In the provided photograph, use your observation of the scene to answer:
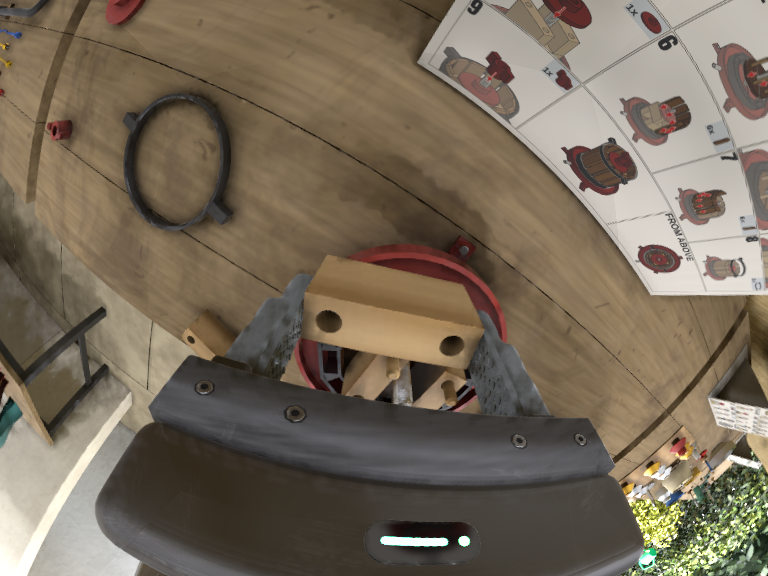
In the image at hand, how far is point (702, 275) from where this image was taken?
0.675ft

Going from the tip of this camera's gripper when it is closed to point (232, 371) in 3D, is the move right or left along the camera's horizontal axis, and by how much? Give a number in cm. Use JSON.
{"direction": "left", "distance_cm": 3.8}

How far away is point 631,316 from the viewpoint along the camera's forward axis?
0.33 meters

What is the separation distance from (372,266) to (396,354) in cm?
5.3

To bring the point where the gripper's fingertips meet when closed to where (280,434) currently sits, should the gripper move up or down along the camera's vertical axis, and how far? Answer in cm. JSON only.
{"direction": "down", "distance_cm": 1.6}

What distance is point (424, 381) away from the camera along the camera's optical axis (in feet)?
0.84

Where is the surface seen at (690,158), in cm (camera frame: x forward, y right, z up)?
(12.9, 23.8, 10.0)

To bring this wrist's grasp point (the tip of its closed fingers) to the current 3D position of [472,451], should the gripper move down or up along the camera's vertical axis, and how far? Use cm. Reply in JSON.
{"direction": "down", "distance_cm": 2.3}

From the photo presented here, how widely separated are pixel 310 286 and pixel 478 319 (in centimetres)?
7.7

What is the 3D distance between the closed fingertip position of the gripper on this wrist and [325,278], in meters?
0.04

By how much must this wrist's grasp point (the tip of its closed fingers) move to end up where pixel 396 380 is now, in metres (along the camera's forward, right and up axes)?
(0.100, 0.007, -0.069)

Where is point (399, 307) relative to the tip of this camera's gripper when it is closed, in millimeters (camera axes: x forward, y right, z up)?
(-24, 3, 3)

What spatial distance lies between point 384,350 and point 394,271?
4.9cm

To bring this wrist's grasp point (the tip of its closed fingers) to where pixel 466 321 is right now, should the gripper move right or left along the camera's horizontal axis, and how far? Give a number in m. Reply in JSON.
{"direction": "right", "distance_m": 0.033}

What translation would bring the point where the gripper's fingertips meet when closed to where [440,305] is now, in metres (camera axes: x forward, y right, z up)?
(-0.013, 0.023, 0.003)

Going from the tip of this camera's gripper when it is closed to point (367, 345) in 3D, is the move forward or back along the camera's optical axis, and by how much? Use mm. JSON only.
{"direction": "back", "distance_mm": 20}

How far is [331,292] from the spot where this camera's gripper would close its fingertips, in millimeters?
38

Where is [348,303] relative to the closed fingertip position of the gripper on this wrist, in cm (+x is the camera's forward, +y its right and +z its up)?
(-2.9, -1.8, 0.5)

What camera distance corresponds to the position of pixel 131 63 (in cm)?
19.9

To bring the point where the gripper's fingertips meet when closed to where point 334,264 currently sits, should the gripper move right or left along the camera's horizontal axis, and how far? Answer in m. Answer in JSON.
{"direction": "left", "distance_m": 0.029}
